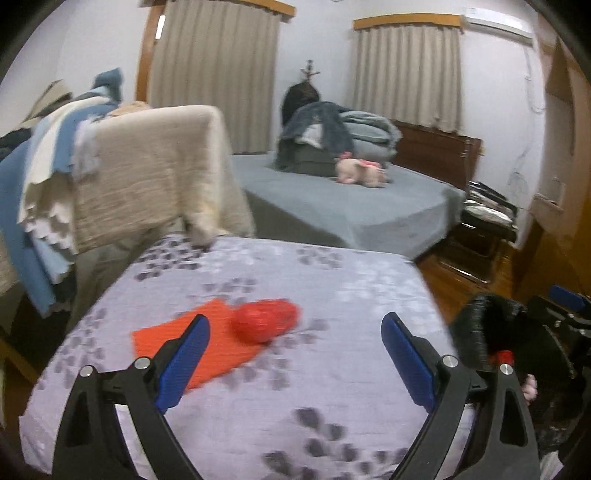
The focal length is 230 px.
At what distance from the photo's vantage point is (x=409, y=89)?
1.82 metres

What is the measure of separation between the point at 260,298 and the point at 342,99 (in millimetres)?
3227

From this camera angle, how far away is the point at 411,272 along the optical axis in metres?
0.41

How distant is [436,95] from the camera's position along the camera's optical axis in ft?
5.31

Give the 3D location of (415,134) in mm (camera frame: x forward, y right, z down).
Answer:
(2016, 1330, -1301)

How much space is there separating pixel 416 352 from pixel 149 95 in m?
2.55

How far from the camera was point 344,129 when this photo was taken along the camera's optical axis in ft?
4.25

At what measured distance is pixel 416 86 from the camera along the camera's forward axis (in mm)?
1742

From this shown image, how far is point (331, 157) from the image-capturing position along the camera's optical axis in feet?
4.29

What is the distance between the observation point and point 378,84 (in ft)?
6.81

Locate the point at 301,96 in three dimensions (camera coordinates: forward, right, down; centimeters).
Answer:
(234.6, 8.0, -192.6)

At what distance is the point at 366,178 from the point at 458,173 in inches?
56.30

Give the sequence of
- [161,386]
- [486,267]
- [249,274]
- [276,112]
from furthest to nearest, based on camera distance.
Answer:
[276,112] > [486,267] > [249,274] > [161,386]

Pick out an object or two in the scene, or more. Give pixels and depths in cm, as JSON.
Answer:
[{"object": "red crumpled plastic bag", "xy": [264, 321], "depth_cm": 24.1}, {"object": "flat orange cloth", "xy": [225, 352], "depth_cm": 22.9}]

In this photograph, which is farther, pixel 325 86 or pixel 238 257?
pixel 325 86

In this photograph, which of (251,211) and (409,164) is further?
(409,164)

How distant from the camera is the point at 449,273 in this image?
1313mm

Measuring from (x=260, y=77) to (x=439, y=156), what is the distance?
2176 millimetres
